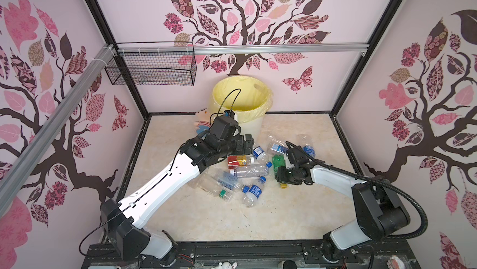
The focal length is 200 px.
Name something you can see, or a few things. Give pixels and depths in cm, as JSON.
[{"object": "black wire mesh basket", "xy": [172, 68], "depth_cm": 81.0}]
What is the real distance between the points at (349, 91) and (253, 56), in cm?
58.6
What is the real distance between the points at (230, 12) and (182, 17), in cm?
20.7
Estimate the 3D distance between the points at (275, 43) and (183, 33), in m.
0.432
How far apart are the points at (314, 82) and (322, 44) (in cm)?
23.8
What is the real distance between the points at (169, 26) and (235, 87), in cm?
39.9
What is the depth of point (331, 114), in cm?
126.2
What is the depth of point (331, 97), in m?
1.263
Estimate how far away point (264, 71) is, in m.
1.072
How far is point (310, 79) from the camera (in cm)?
113.0
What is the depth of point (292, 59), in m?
1.022
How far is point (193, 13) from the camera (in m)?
0.838
